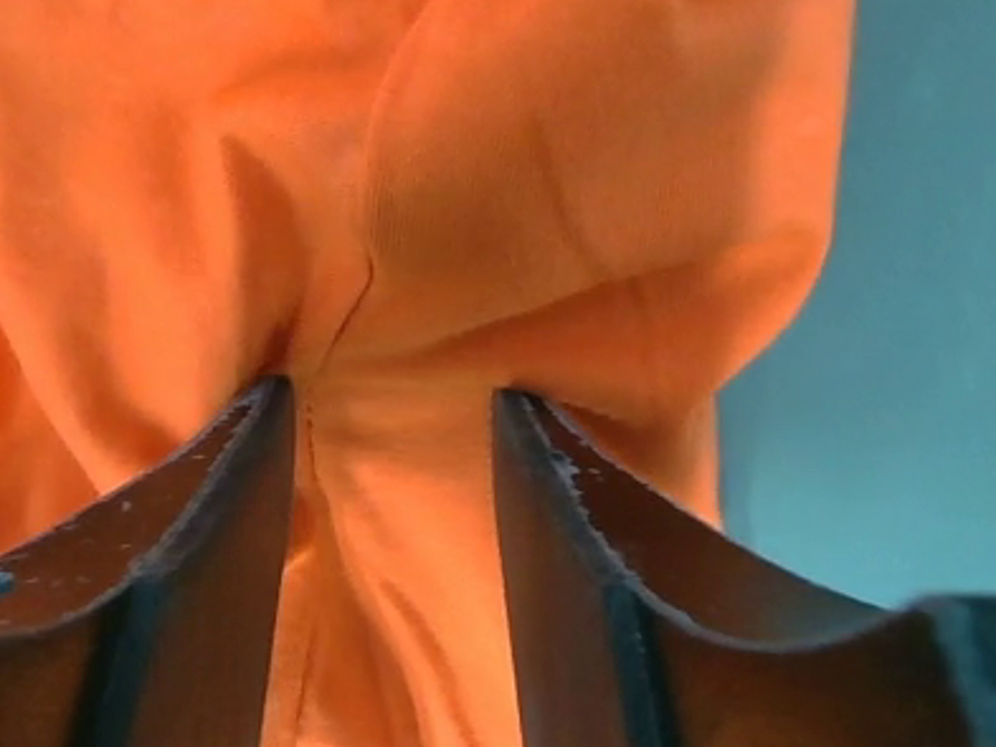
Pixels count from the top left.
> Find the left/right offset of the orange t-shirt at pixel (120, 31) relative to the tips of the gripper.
Left 3.4 centimetres.
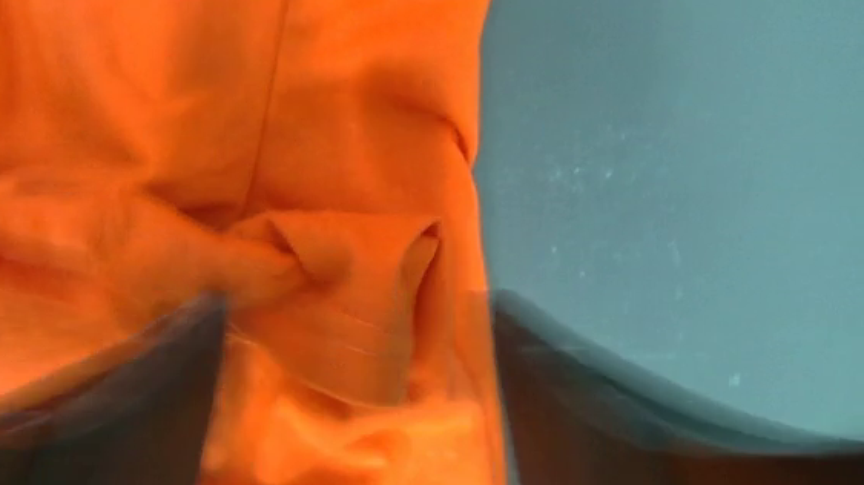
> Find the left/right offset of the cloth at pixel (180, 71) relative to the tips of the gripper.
Left 4.2 centimetres.
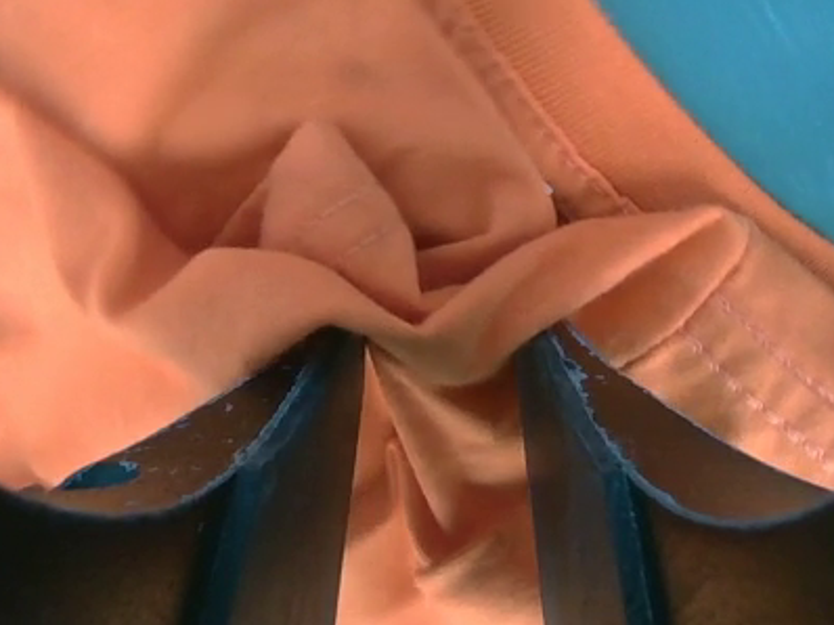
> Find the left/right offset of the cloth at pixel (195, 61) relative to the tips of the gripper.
Left 3.8 centimetres.
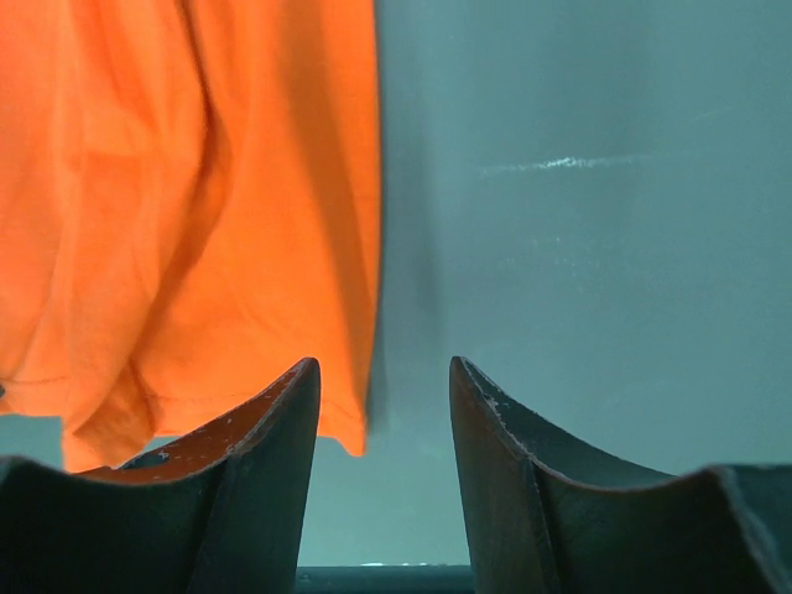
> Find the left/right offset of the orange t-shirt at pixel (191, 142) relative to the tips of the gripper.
Left 6.7 centimetres.
